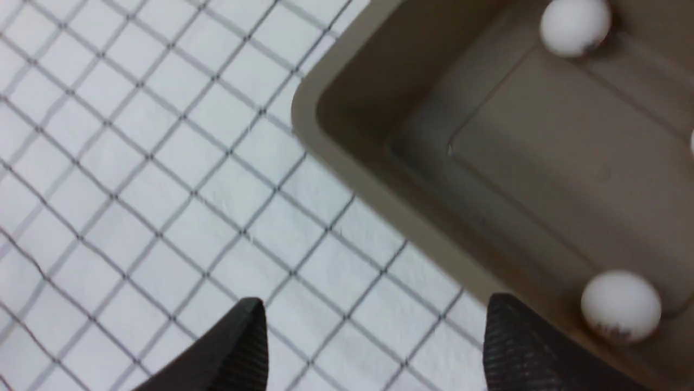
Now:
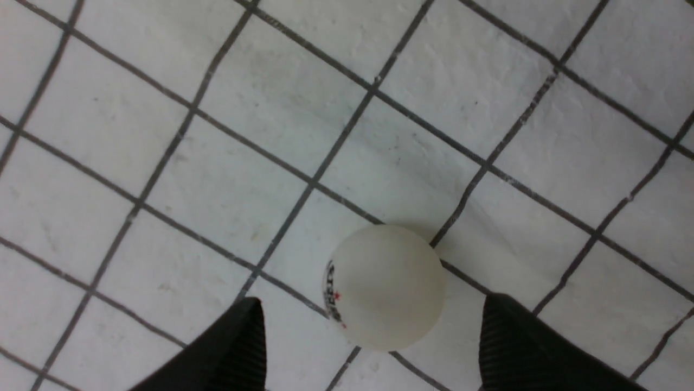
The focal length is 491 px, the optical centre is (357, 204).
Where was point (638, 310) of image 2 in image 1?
out of view
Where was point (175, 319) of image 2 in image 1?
out of view
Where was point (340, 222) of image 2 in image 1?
out of view
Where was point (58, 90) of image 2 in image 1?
hidden
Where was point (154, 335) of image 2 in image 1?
out of view
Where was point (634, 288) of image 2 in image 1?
out of view
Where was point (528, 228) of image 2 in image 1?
out of view
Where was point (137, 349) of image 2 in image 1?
out of view
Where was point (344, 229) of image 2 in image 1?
out of view
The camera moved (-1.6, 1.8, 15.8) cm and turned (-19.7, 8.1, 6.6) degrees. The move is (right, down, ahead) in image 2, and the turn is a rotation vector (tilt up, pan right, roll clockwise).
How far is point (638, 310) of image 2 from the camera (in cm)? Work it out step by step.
Same point in image 1: out of view, so can't triangulate
Estimated depth ≈ 18.3 cm
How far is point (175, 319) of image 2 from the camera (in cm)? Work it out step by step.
Same point in image 1: out of view, so can't triangulate
Estimated depth ≈ 18.9 cm
